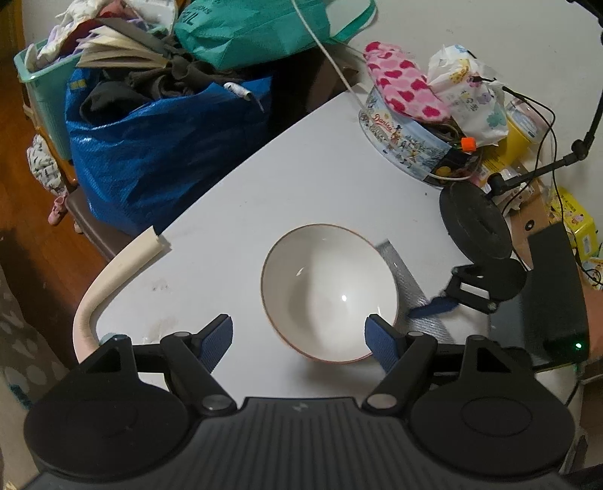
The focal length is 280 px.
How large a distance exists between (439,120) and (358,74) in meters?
0.244

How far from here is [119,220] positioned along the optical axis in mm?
423

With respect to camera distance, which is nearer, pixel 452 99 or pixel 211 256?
pixel 211 256

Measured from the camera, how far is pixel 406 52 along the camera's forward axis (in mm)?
443

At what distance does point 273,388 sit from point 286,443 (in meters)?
0.194

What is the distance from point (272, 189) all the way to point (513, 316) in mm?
279

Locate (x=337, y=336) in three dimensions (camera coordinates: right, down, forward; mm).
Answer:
(33, 76, 239)

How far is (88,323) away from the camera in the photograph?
188 millimetres

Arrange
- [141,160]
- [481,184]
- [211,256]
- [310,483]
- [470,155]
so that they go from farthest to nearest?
[481,184] > [470,155] > [141,160] > [211,256] > [310,483]

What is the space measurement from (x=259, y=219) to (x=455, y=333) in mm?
270

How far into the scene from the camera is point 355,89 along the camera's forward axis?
515 mm

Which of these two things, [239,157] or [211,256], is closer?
[211,256]

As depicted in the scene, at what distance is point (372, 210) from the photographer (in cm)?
35.1

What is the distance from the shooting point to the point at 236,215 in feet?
0.949

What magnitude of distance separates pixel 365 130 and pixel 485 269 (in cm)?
31.2

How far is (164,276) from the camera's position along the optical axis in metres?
0.235

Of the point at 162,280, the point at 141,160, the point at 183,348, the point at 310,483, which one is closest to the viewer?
the point at 310,483

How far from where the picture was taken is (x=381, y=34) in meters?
0.440

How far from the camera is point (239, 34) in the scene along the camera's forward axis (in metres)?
0.345

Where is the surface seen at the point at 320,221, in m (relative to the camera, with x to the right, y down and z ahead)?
(0.024, -0.032, 0.316)

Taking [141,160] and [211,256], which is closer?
[211,256]

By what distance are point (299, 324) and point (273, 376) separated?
0.051 metres

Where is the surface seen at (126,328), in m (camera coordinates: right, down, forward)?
(-0.149, 0.067, 0.202)
